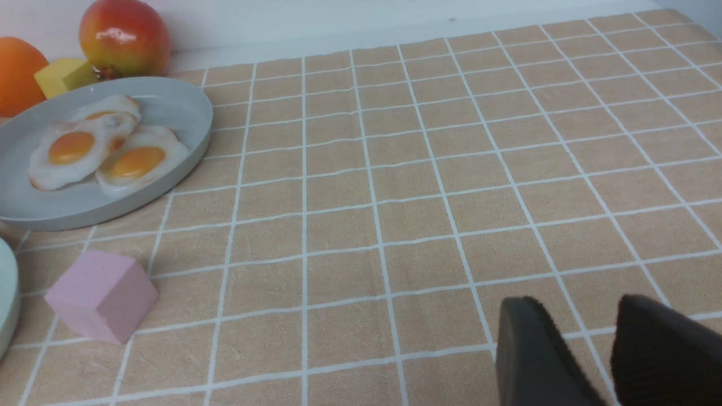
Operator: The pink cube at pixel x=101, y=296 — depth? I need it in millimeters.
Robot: Maybe 263 millimeters.
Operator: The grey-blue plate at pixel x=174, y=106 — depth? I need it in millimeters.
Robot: Maybe 451 millimeters.
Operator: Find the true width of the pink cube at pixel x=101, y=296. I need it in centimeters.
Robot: About 4.8 centimeters across.
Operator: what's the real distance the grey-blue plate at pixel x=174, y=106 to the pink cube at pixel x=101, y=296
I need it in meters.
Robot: approx 0.235 meters
